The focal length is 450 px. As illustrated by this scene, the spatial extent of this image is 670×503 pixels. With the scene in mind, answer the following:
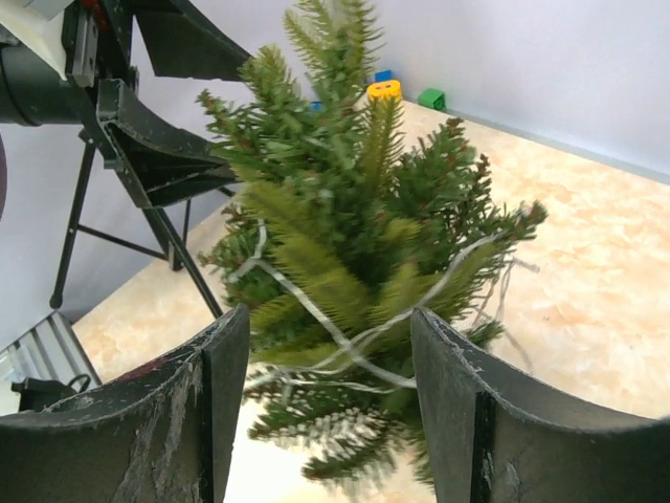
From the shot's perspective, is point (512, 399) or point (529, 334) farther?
point (529, 334)

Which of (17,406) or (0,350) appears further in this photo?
(0,350)

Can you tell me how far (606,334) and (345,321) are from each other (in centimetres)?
41.5

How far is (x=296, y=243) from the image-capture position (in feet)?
0.602

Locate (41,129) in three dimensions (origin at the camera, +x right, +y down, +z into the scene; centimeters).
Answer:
(-40.6, -16.9, 62.7)

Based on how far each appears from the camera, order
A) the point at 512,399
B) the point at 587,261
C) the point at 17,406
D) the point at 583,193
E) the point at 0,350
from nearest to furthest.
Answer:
1. the point at 512,399
2. the point at 17,406
3. the point at 587,261
4. the point at 583,193
5. the point at 0,350

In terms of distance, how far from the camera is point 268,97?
192 millimetres

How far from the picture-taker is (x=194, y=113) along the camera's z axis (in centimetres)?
76.0

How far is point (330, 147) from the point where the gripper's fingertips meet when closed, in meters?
0.073

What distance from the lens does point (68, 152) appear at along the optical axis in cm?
66.3

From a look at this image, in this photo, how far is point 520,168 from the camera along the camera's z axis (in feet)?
2.218

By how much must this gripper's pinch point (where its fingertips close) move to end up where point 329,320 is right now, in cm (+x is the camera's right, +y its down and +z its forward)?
(-0.1, 0.8, 4.5)

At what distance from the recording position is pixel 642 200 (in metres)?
0.579

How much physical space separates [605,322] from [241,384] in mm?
489

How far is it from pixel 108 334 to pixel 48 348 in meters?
0.105

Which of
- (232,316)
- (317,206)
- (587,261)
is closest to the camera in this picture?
(232,316)

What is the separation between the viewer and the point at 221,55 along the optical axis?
12.00 inches

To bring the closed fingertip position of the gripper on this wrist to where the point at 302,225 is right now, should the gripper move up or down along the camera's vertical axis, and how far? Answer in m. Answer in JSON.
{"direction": "up", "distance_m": 0.032}

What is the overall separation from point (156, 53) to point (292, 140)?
0.557 feet

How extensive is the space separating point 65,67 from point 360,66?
0.138m

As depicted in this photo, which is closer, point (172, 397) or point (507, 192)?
point (172, 397)

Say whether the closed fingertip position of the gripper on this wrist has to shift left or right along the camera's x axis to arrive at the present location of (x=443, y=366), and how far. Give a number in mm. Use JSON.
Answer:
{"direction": "right", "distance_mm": 27}

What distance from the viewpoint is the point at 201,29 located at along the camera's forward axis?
286 millimetres

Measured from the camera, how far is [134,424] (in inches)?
2.50

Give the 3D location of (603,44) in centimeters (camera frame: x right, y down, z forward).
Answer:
(34.3, -26.4, 56.9)

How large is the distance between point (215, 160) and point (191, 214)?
555 millimetres

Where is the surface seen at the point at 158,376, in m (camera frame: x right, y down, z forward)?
(-0.034, 0.024, 0.088)
